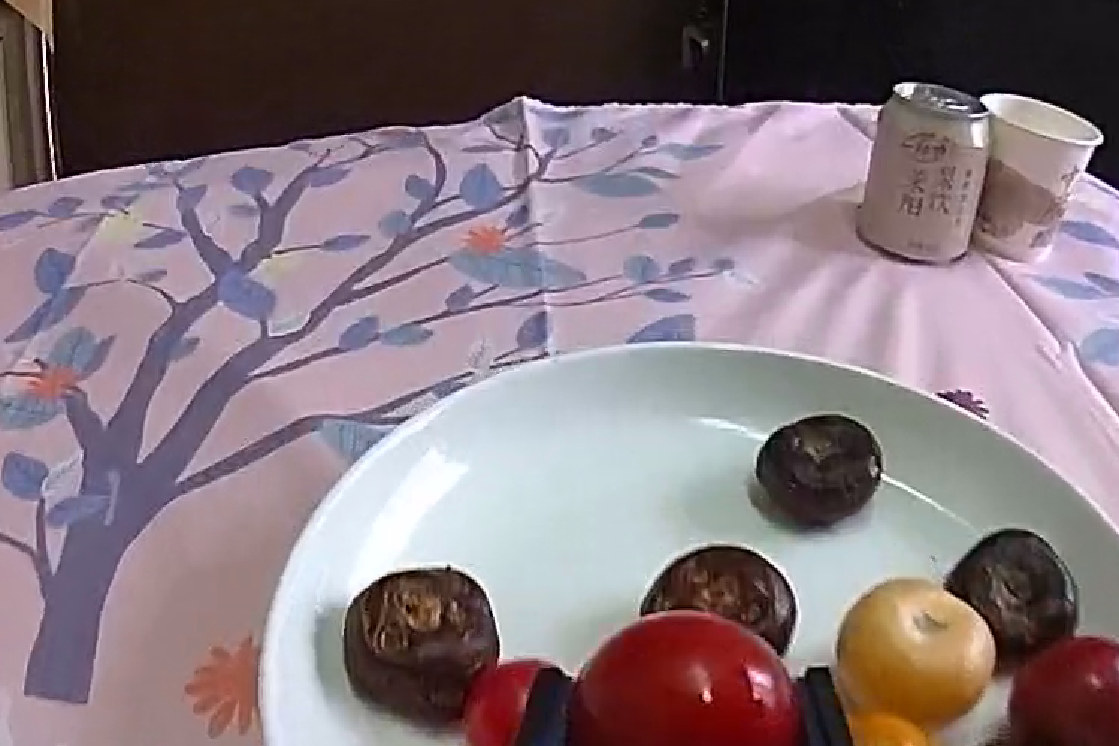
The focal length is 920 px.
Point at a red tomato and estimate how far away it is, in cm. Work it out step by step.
Pixel: (683, 745)
Edge pixels: (573, 738), (800, 715)
Size in the image = sqrt((800 - 573)^2 + (738 - 715)^2) = 228 px
True size ≈ 2.8 cm
Distance = focal length * true size / size in the image = 920 * 2.8 / 228 = 11.3 cm
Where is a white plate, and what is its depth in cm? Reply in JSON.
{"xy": [546, 446], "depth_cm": 30.6}
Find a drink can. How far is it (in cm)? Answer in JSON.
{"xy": [927, 192], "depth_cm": 46.9}
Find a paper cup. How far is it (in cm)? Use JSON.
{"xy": [1034, 172], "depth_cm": 47.0}
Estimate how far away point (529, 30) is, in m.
1.08
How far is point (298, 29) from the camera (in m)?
0.97
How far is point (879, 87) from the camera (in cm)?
117.4
